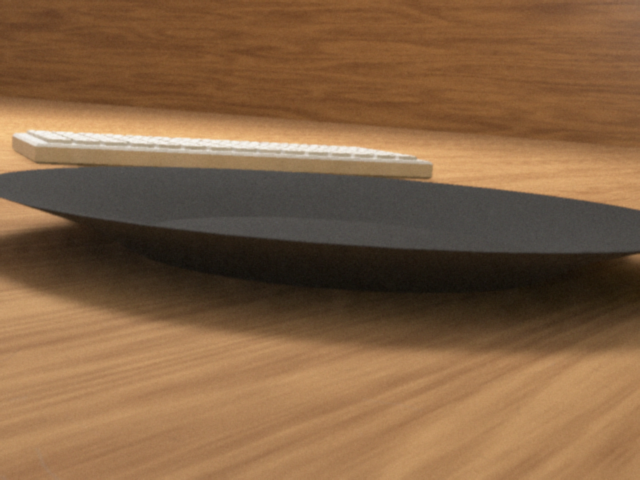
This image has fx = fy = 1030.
> What's farther from the viewpoint: the keyboard near (213,155) or the plate near (333,221)?
The keyboard.
> What's farther from the viewpoint: the surface at (407,287) or the surface at (214,155)?
The surface at (214,155).
> What's farther from the viewpoint: the surface at (472,271) or the surface at (102,194)?
The surface at (102,194).
> What's farther from the viewpoint: the surface at (575,389) or the surface at (245,164)?
The surface at (245,164).
> What's the distance from my viewpoint to the surface at (316,247)? Report lengths in cm.
25.1 centimetres.
